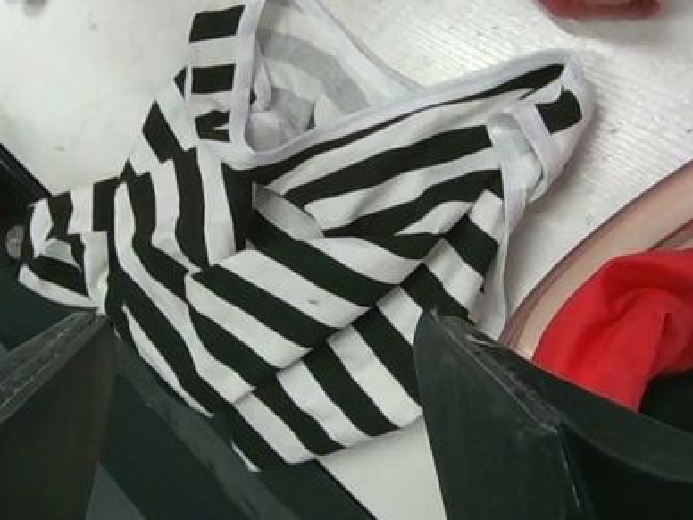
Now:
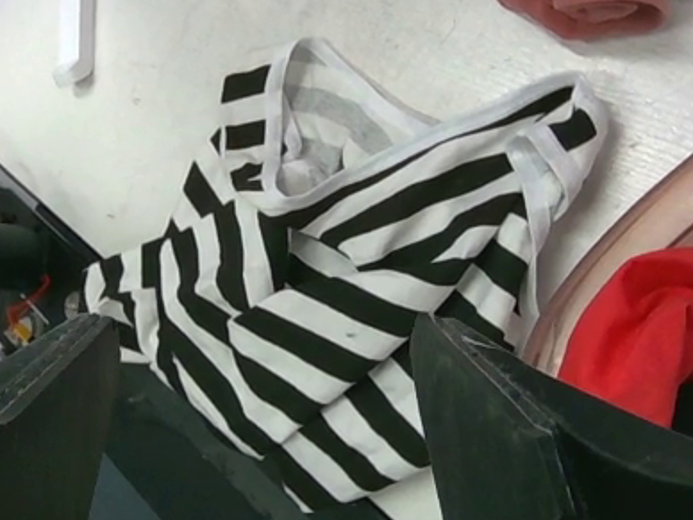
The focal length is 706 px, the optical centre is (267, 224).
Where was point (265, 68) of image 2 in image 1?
[238, 9]
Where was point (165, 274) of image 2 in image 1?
[119, 220]
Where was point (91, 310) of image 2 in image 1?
[37, 249]
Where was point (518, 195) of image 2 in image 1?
[496, 173]
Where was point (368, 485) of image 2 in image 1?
[318, 448]
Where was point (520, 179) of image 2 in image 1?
[499, 156]
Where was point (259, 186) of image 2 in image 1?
[226, 137]
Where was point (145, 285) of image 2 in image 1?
[96, 228]
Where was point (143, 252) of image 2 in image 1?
[95, 193]
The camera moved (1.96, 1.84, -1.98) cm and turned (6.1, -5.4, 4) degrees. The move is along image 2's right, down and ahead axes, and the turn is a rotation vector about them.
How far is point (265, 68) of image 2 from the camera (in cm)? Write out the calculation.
Same point in image 1: (238, 9)
Lens distortion: small
Corrected for the turn = (238, 9) rotated by (-6.1, 5.4, -4) degrees = (293, 89)
Disparity in x = 293 - 265 = 28 px
Pixels from centre = 293 - 267 = 26 px
Depth = (focal length * move right - pixels from centre * move ahead) / disparity = (706 * 1.96 - 26 * (-1.98)) / 28 = (1383.76 - (-51.48)) / 28 = 1435.24 / 28 = 51.3 cm
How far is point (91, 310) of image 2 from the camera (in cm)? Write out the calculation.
Same point in image 1: (37, 249)
Lens distortion: small
Corrected for the turn = (37, 249) rotated by (-6.1, 5.4, -4) degrees = (111, 337)
Disparity in y = 337 - 310 = 27 px
Pixels from centre = 337 - 224 = 113 px
Depth = (focal length * move down - pixels from centre * move ahead) / disparity = (706 * 1.84 - 113 * (-1.98)) / 27 = (1299.04 - (-223.74)) / 27 = 1522.78 / 27 = 56.4 cm
